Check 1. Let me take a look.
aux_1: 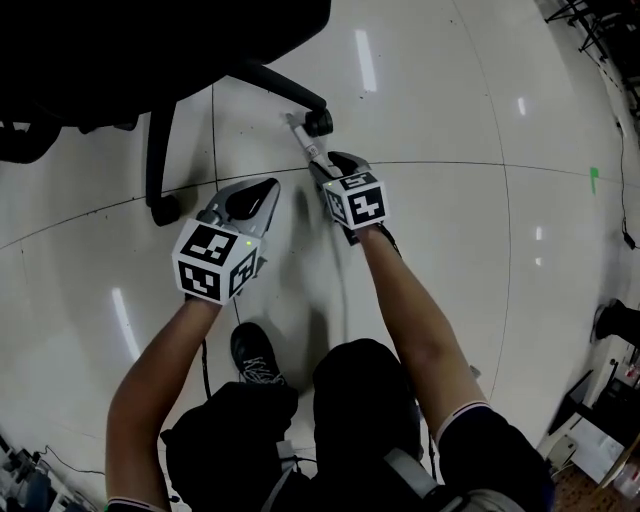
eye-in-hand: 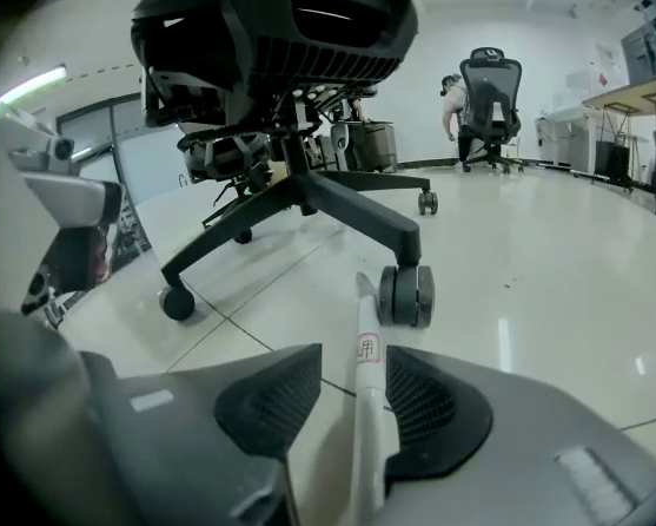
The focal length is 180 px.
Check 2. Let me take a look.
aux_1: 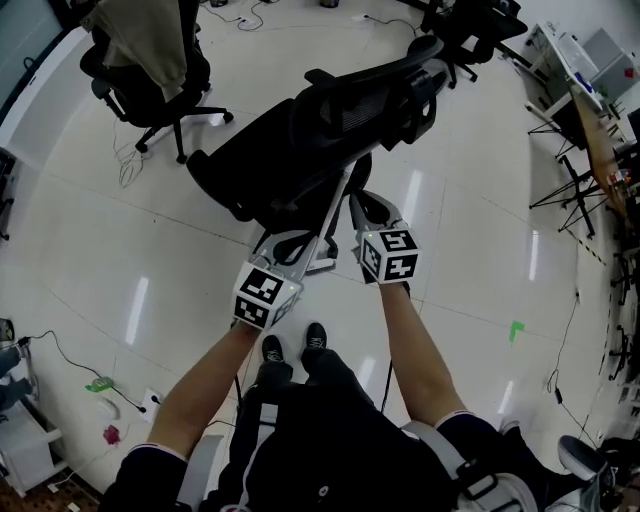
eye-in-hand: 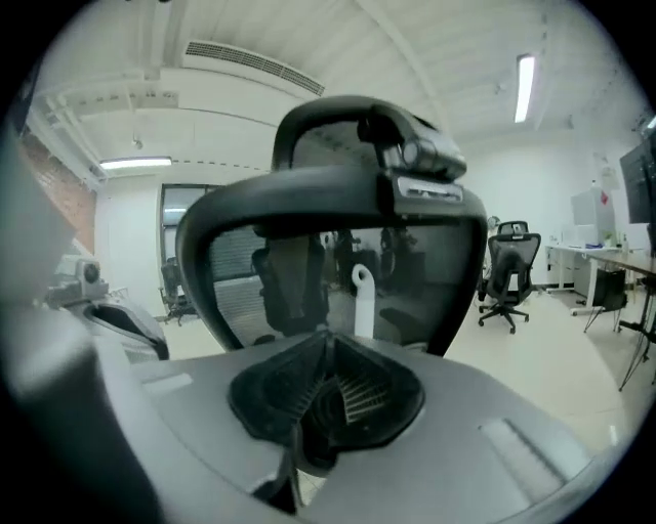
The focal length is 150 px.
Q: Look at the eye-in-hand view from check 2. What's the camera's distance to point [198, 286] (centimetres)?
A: 12.8 cm
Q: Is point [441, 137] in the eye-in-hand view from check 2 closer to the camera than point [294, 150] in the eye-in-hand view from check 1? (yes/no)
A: yes
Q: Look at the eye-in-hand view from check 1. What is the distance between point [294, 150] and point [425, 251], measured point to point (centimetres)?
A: 34.2 cm
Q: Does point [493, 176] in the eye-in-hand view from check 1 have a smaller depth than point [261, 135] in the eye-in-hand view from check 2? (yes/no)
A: yes
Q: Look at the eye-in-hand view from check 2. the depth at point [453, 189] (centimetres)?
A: 12.2 cm
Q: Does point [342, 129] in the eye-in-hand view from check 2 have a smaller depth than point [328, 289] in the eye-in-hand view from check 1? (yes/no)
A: yes
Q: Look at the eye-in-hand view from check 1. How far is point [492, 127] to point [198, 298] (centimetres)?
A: 203.0 cm
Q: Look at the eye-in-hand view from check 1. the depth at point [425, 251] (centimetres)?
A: 28.8 cm
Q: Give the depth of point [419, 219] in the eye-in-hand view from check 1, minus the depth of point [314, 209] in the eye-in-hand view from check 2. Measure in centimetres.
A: 31.0 cm
